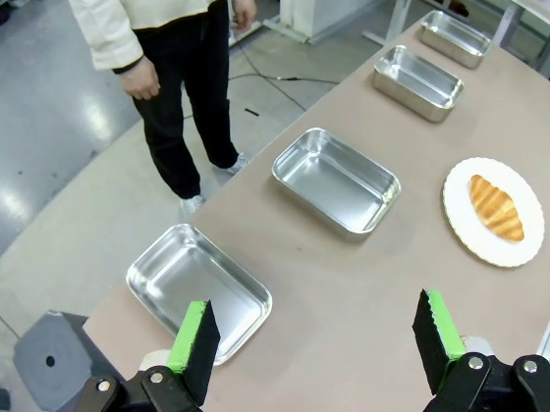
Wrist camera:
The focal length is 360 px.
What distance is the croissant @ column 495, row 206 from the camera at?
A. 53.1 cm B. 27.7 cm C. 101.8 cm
A
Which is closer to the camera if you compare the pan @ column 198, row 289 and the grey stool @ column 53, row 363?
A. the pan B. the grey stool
A
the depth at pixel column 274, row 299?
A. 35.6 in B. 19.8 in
B
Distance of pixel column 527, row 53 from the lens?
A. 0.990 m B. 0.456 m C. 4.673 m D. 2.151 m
D
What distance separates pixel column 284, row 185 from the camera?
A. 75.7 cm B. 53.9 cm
B
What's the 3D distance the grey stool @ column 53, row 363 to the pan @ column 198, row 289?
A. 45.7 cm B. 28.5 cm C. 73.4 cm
C
